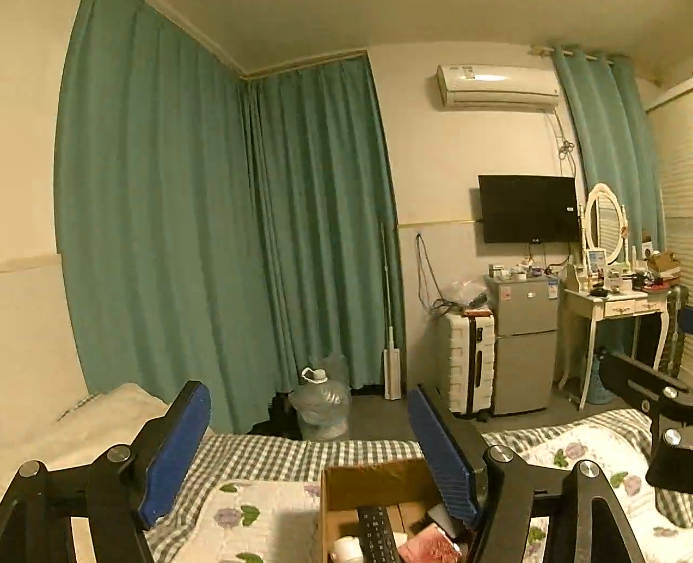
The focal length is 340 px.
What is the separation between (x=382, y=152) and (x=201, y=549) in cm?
217.3

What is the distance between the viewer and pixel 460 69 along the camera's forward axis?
1.775 meters

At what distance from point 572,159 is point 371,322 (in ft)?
6.135

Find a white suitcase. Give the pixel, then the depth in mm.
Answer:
(464,356), 1689 mm

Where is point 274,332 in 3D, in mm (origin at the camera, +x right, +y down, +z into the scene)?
(-493, 348, 2232)

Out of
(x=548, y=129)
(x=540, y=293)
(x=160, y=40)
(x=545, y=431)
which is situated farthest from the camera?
(x=548, y=129)

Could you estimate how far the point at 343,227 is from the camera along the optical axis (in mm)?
2136

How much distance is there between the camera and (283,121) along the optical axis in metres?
2.133

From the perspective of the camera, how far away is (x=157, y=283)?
1156mm

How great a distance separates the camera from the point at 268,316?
2204 millimetres

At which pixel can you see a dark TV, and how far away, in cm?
[527,208], 187.5 cm

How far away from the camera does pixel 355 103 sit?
2.078 metres

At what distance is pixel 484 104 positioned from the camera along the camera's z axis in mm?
1892

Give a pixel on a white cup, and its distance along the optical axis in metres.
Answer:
(350, 558), 0.302 metres

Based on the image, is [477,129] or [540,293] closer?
[540,293]

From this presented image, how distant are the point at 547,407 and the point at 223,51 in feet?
10.268

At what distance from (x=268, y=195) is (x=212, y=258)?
0.774 m

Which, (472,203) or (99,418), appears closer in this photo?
(99,418)

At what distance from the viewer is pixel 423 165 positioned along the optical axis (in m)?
2.047

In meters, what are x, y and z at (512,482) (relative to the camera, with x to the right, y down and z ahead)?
(0.041, 0.047, 0.063)
